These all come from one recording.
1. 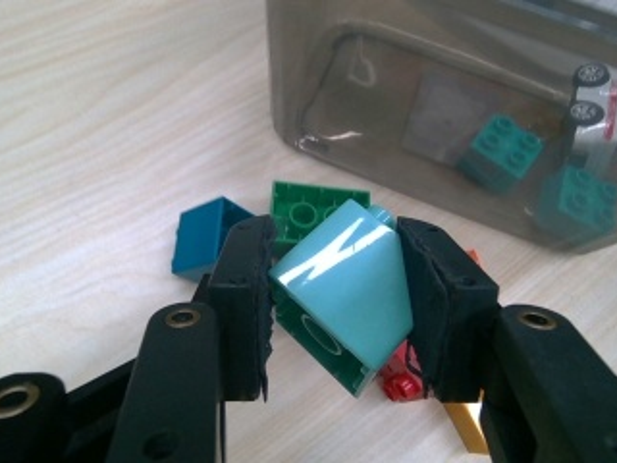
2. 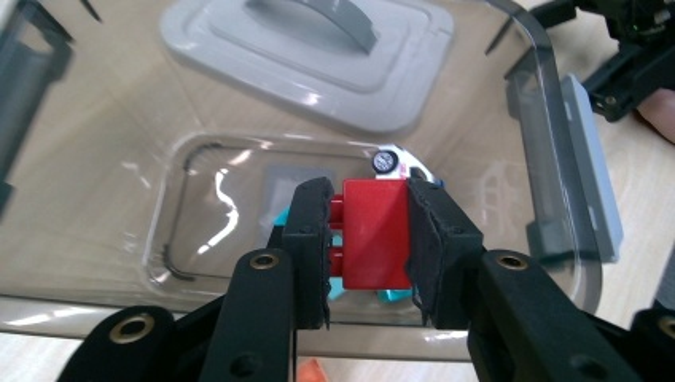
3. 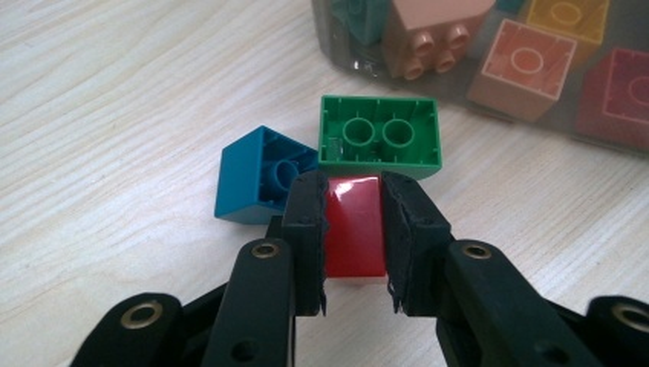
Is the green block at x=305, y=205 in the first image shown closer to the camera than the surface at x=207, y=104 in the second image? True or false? true
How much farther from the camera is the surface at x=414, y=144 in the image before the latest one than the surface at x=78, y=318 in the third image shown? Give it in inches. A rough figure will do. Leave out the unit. 6
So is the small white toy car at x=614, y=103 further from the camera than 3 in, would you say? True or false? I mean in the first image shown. true
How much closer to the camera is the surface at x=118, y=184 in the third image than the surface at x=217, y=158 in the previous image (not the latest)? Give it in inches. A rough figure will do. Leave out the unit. 4
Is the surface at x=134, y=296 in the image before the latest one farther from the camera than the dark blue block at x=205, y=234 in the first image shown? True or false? true
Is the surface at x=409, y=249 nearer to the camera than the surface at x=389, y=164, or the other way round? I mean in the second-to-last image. surface at x=409, y=249
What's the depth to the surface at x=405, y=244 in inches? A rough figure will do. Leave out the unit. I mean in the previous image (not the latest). 4
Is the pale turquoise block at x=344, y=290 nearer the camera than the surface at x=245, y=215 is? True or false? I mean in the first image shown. true
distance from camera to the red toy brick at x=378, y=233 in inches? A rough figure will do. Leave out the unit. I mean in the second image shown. 4
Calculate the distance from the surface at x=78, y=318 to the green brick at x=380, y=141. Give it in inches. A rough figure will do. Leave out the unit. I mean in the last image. 6
